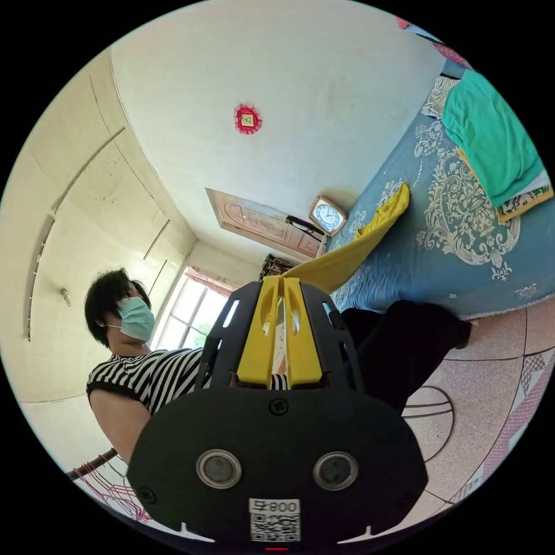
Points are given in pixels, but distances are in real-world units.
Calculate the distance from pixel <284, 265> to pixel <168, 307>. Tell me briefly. About 3.55 m apart.
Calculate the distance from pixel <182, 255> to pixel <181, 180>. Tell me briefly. About 2.35 m apart.
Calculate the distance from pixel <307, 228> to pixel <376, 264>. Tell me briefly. About 1.59 m apart.
